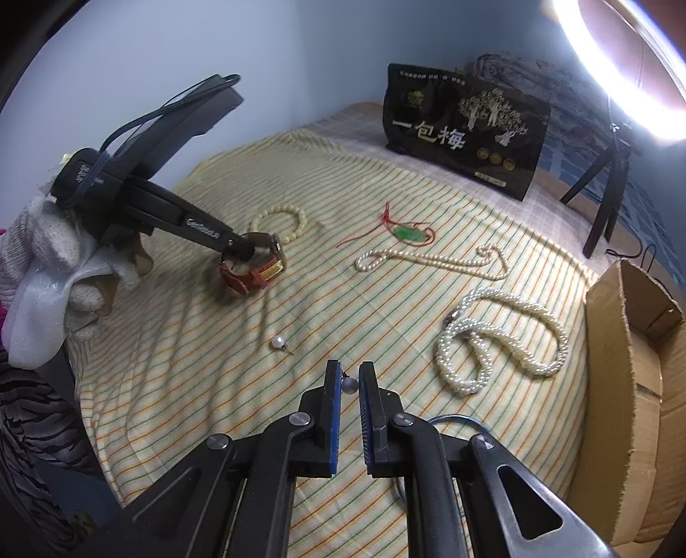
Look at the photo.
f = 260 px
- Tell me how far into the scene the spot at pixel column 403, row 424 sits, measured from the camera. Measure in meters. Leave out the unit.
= 0.076
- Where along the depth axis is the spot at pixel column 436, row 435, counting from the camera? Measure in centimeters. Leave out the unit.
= 7.0
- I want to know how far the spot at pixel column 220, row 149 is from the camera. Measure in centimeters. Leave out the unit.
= 36.9
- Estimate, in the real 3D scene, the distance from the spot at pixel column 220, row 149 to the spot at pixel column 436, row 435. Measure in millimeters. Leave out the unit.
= 490
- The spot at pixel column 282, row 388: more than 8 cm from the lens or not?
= yes
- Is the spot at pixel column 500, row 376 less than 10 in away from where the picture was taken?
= yes
